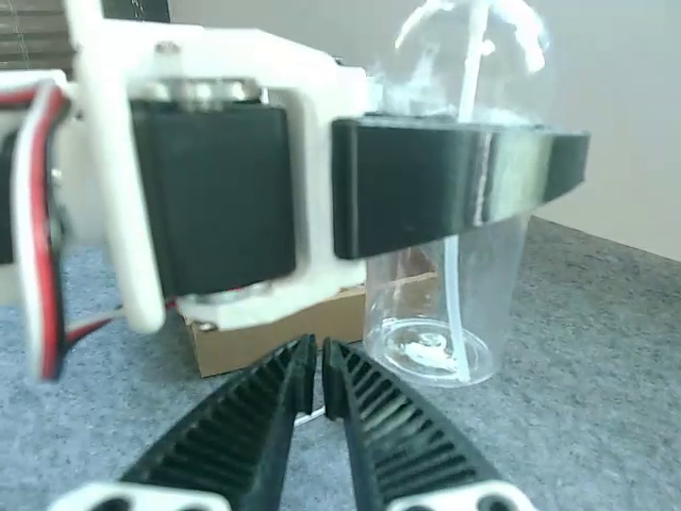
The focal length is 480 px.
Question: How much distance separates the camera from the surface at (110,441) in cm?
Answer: 23.9 cm

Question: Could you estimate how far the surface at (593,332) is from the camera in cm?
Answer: 32.3 cm

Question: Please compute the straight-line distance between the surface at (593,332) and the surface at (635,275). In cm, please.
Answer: 9.4 cm

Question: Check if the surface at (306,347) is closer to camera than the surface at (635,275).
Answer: yes

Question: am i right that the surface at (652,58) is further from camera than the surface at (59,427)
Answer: yes

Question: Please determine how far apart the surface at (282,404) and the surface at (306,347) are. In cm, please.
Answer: 2.1 cm

